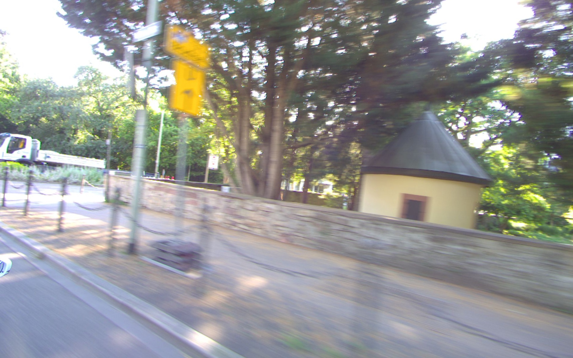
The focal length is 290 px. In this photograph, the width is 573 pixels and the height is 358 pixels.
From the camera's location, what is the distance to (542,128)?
549cm

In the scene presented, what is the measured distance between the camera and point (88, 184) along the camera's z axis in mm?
20214

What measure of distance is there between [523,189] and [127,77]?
61.7 ft

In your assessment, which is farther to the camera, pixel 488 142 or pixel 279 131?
pixel 488 142

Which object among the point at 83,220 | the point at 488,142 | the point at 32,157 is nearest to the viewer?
the point at 83,220

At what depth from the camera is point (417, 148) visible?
957 centimetres

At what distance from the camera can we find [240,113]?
8.88 metres

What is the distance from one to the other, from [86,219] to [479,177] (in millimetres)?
10904

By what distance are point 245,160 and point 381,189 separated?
4720 millimetres

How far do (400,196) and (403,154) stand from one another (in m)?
1.34

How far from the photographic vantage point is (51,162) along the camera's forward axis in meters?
21.1

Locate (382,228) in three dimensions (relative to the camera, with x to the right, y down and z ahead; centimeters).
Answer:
(179, 76, 558)

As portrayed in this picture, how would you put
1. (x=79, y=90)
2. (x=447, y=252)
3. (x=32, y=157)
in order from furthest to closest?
(x=79, y=90) > (x=32, y=157) > (x=447, y=252)

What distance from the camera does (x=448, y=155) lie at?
9190mm

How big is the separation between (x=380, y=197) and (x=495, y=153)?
3208 cm

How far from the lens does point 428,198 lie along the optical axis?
909 centimetres

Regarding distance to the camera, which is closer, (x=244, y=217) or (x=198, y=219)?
(x=244, y=217)

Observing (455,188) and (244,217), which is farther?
(455,188)

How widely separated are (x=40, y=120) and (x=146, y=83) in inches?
1479

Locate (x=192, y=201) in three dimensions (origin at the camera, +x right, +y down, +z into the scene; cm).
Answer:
(-281, 40, 871)

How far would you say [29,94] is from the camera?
29315 mm

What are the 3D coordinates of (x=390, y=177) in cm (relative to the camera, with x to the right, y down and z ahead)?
(339, -31, 972)

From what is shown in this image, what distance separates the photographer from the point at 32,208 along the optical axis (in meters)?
8.37
